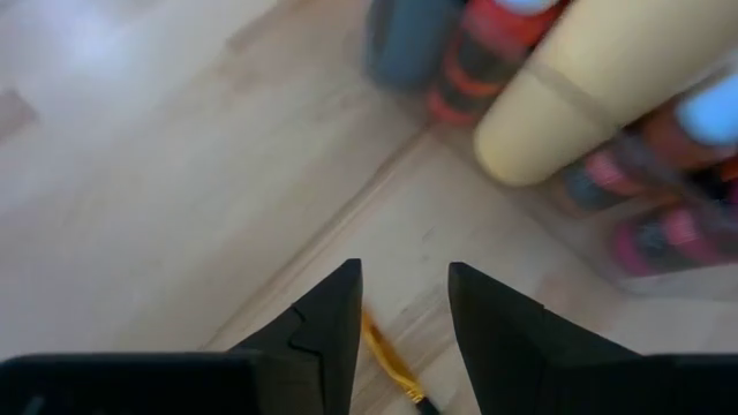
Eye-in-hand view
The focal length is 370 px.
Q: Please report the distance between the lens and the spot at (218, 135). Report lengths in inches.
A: 7.6
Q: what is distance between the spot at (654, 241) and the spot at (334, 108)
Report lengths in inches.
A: 6.9
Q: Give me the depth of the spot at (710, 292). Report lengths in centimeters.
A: 21.1
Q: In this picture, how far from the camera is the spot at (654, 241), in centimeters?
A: 18.0
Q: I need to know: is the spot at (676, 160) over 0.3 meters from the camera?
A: no
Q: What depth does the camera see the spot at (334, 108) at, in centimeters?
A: 20.8
